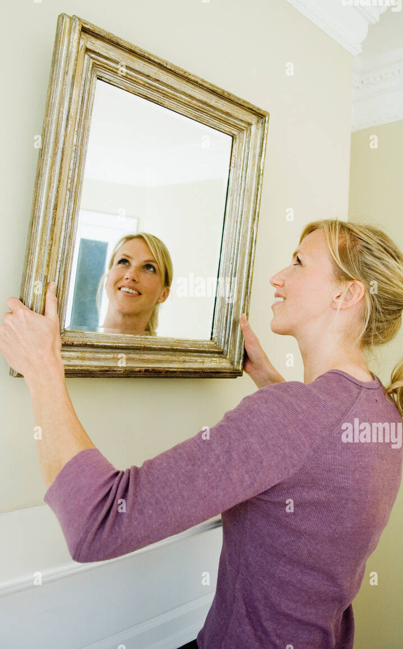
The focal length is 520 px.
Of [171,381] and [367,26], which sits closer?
[171,381]

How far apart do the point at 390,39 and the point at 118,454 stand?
2.31 meters

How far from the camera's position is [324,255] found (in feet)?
4.08

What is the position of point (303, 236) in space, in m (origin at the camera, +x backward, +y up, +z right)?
(-1.40, 0.24, 0.27)

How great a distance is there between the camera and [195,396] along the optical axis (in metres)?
1.56

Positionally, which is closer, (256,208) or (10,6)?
(10,6)

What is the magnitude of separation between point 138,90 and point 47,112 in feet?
0.88

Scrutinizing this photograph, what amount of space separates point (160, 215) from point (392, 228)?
5.66 ft

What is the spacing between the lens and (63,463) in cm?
84

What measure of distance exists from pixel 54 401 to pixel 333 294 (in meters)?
0.66

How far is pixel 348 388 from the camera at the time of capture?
3.31 feet

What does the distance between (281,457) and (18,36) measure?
1.04m

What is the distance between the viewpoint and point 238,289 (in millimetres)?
1527

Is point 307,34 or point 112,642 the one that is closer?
point 112,642

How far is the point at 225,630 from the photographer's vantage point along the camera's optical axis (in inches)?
41.0

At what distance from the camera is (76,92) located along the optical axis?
1.12m

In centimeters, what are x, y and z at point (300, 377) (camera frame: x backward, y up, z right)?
(-194, -20, 37)

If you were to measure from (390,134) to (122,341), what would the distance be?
2127 millimetres

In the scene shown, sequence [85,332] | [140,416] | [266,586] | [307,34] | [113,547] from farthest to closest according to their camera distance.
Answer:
[307,34]
[140,416]
[85,332]
[266,586]
[113,547]

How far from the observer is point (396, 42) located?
8.12 feet

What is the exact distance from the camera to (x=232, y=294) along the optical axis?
4.97 feet

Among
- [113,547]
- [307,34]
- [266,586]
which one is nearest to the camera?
[113,547]

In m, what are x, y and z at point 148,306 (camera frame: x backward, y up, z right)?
(-1.33, 0.05, -0.14)
